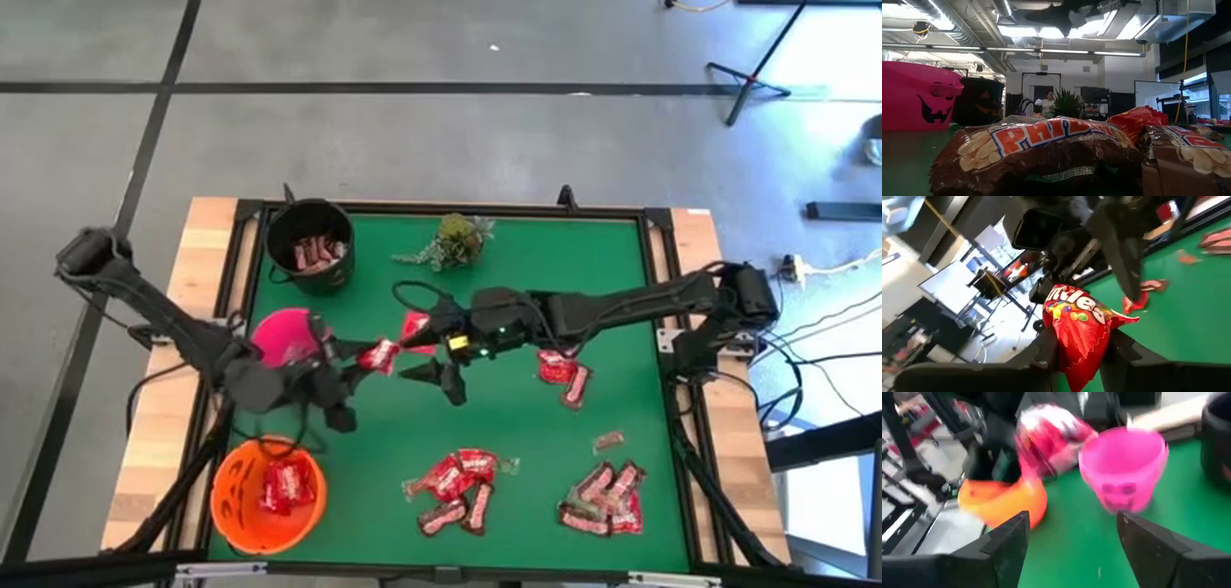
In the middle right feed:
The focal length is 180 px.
Prompt: From where this photo was taken, how far away is the spot at 965,334 in m?
Response: 3.96 metres

Prompt: Could you estimate how far the spot at 954,288 is from the camera in m?
Response: 3.65 metres

Prompt: closer one? the red shiny candy packet @ 1081,322 / the spot at 934,291
Response: The red shiny candy packet @ 1081,322

Prompt: Looking at this photo, is the spot at 917,250 or the spot at 1091,363 farther from where the picture was taken?
Response: The spot at 917,250

